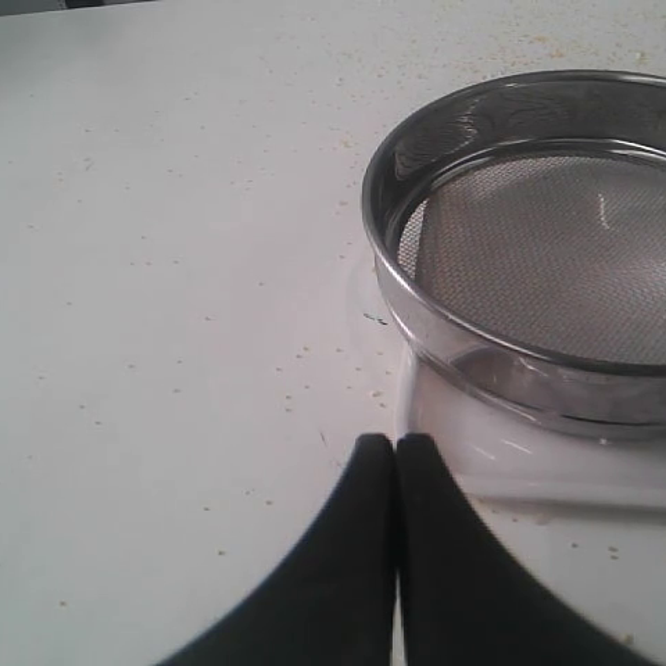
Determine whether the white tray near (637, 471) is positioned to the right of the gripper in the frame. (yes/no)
Yes
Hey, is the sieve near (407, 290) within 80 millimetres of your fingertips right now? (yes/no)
No
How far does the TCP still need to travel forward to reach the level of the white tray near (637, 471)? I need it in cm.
11.8
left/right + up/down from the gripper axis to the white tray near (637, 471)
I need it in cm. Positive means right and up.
9.3, -7.7
